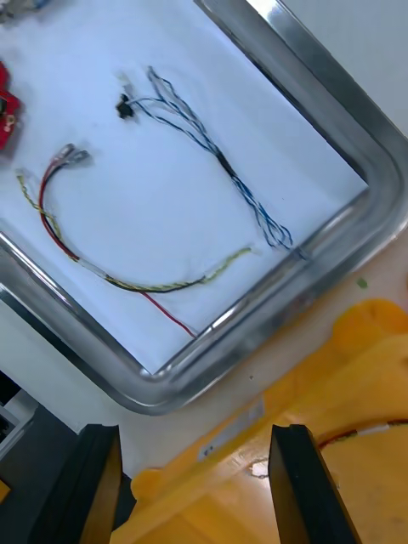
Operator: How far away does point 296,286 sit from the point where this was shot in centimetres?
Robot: 21.8 cm.
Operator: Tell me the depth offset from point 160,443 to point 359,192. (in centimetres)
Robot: -9.5 cm.
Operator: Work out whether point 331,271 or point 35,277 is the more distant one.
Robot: Point 35,277.
